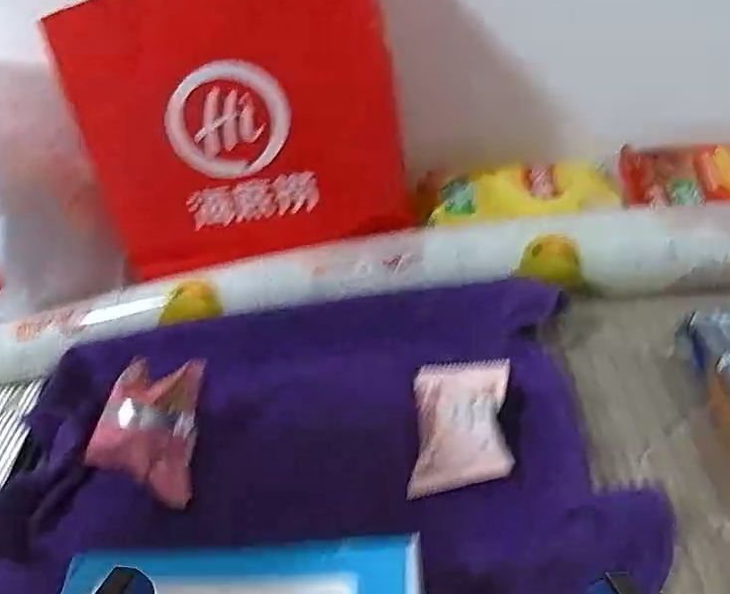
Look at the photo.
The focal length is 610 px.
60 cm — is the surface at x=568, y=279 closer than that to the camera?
yes

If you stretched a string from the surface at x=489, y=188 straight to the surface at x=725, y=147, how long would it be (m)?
0.233 m

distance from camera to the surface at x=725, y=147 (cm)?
47.8 cm

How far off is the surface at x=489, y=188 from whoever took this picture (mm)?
480 mm

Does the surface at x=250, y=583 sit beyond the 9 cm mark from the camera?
yes

